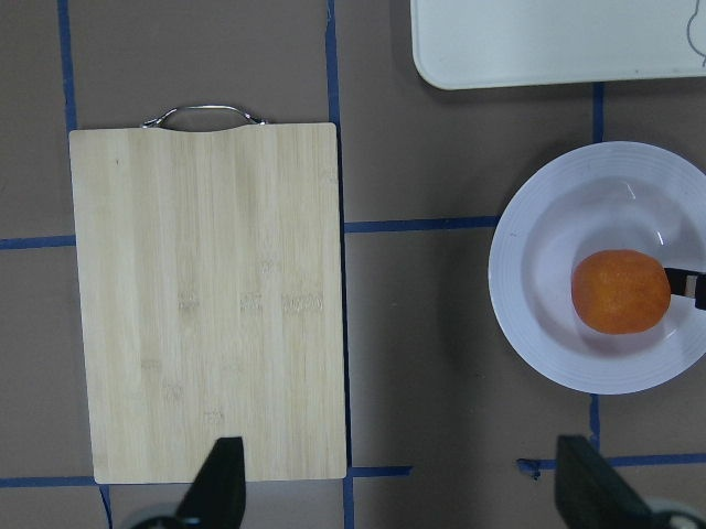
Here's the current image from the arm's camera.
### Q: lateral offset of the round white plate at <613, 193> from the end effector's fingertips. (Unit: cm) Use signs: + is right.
+21.4

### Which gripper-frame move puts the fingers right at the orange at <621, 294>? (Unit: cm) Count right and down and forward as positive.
(+20.0, -0.6, +25.6)

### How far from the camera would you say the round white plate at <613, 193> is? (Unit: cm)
45.5

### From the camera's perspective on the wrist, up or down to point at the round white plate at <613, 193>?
up

